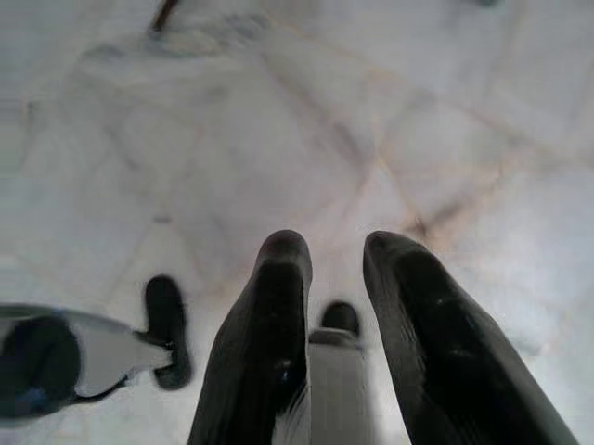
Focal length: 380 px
**Tell me the distance between the spot at 495,214 and the spot at 328,122. In cm, please. Reply in plain English.**
Taking depth into account, the spot at 495,214 and the spot at 328,122 are 33.1 centimeters apart.

**Say the depth of the spot at 434,212. In cm, please. Reply in plain English.**
The spot at 434,212 lies at roughly 64.2 centimeters from the camera.

**Range to the spot at 356,100? In cm, please. Reply in plain English.**
Judging by eye, the spot at 356,100 is 68.5 centimeters from the camera.

